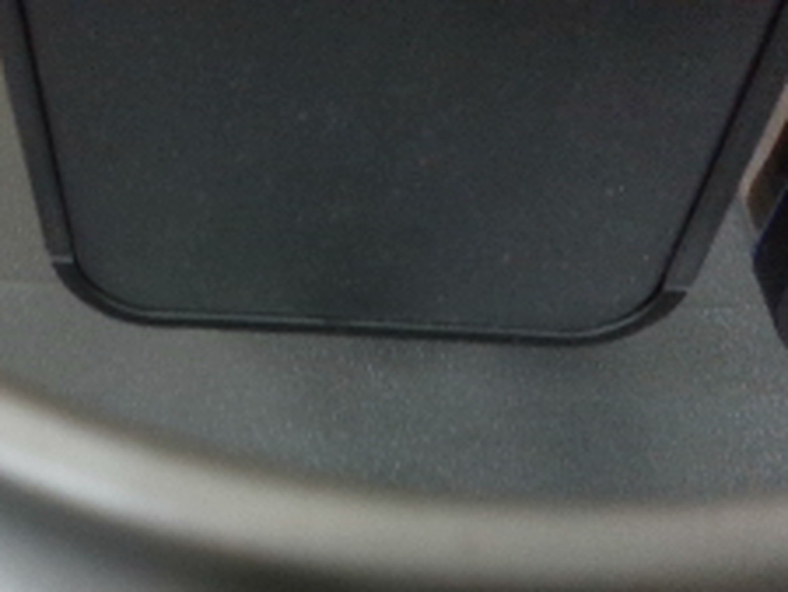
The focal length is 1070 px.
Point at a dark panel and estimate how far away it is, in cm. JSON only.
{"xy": [369, 155], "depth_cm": 18.0}
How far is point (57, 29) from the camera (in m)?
0.165
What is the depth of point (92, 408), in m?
0.334
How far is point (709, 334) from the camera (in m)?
0.353
